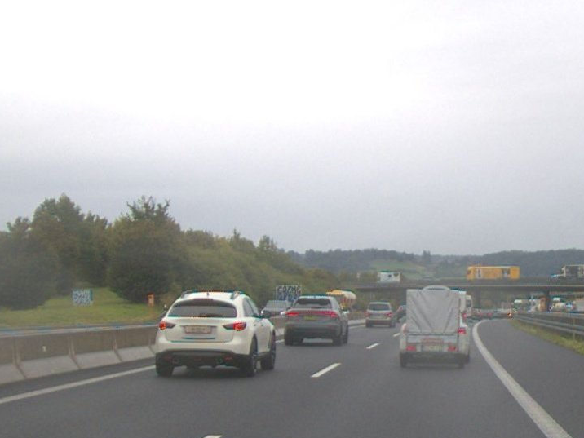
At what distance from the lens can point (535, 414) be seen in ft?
58.3

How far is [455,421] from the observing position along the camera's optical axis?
17.1 meters

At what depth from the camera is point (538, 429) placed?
51.8 feet

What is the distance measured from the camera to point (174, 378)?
25528 millimetres

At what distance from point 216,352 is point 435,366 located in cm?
680

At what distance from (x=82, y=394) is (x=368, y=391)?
4.72m

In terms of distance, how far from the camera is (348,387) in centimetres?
2370

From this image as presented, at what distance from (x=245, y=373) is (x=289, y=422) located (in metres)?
8.84

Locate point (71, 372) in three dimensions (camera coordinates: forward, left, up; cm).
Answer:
(2667, 434, -291)

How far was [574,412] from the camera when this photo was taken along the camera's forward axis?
59.9 ft

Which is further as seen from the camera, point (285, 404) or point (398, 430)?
point (285, 404)

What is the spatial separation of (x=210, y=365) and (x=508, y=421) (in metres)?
10.1

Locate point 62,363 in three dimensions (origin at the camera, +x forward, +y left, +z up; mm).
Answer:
(26471, 4475, -2718)

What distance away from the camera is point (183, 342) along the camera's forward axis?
1005 inches

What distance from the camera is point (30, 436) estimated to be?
49.0 feet

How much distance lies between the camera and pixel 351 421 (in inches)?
662

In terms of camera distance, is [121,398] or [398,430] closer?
[398,430]

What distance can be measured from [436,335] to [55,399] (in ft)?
38.9

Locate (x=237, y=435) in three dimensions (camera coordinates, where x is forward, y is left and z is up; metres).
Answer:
(15.29, 0.62, -2.39)

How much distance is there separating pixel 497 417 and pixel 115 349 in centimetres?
1444
